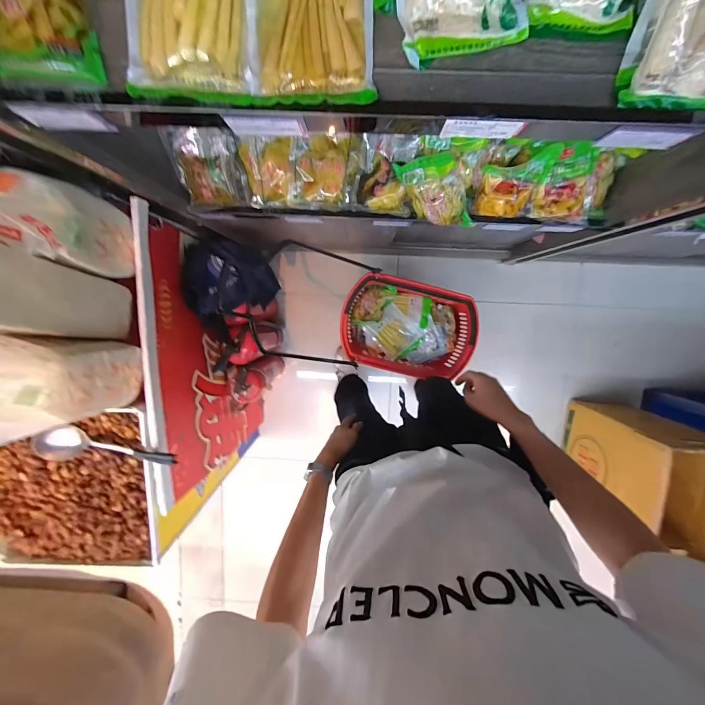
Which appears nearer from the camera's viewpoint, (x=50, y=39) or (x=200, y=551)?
(x=50, y=39)

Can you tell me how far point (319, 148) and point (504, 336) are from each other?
4.978ft

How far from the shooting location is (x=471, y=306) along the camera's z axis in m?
1.126

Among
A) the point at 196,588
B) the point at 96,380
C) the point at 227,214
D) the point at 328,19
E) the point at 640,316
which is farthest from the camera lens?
the point at 196,588

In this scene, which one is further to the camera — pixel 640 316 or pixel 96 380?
pixel 640 316

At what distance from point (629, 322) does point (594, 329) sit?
0.164 meters

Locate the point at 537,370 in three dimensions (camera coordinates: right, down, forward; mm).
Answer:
(1030, 100, 1815)

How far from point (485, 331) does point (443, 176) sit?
1386mm

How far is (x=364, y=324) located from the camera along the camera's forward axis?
1.194 metres

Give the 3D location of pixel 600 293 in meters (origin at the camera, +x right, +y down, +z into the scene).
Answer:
(1.169, -0.277, 1.540)

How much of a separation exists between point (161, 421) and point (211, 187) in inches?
22.97

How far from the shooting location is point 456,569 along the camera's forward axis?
0.984ft

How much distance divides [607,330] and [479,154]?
1342mm

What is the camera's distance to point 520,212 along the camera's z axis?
2.691 ft

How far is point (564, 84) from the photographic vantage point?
0.386 metres

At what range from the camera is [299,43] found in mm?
373

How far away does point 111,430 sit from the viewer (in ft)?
2.553

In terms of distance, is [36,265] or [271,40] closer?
[271,40]

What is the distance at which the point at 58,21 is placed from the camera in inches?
14.40

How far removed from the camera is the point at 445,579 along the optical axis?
291mm

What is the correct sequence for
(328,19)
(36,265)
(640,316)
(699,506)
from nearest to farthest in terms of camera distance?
(328,19) < (36,265) < (699,506) < (640,316)

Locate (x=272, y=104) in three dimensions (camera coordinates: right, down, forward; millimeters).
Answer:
(-92, -287, 377)

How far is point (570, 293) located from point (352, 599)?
1.735m
